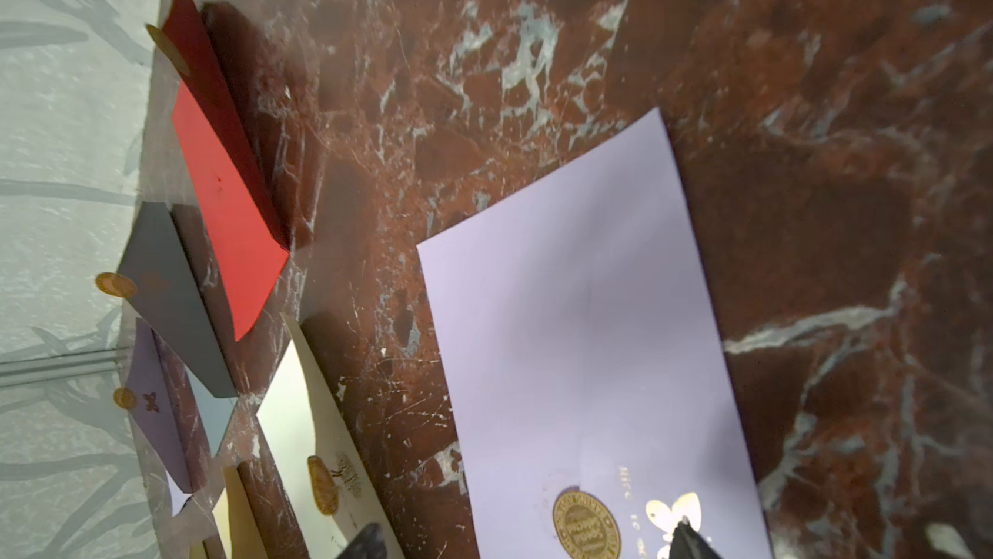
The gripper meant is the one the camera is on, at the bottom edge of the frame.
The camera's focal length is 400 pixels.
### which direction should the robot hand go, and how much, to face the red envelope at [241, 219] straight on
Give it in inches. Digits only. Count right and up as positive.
-8.2, +0.7

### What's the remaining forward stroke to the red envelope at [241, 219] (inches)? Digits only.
8.8

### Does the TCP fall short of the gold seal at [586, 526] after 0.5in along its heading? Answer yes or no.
Yes.

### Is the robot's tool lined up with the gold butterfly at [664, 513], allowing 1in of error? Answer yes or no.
No.

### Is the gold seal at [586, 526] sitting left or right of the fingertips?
right

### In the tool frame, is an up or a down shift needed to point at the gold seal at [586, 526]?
down

